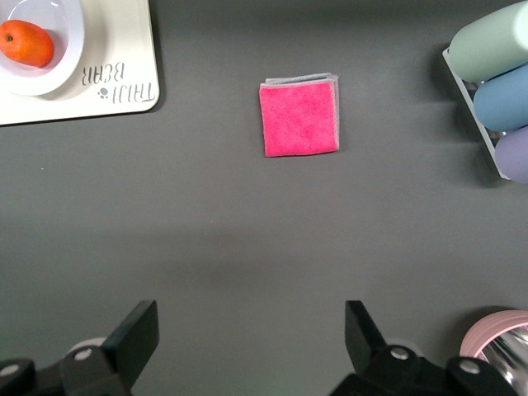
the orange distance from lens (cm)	50.8
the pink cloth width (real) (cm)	12.2
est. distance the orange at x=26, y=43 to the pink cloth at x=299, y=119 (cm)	45.3
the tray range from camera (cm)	55.8
